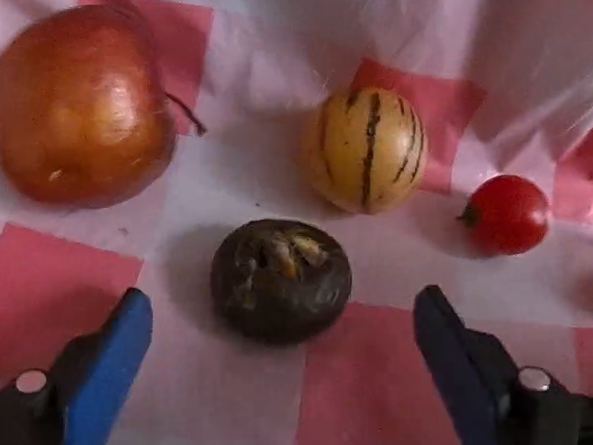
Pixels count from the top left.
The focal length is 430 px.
**Question:** Is the width of the round dark fruit at (280, 278) over 0.07 m?
A. Yes
B. No
**Answer:** B

**Question:** Moving the red tomato at (505, 214) horizontally to reach the round dark fruit at (280, 278): right or left?
A. left
B. right
**Answer:** A

